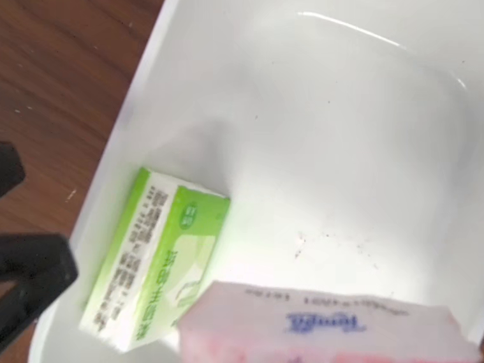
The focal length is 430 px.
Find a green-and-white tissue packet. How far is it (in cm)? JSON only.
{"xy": [154, 261], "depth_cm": 19.4}
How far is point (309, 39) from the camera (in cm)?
23.4
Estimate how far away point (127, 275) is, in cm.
19.4
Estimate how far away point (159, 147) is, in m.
0.215
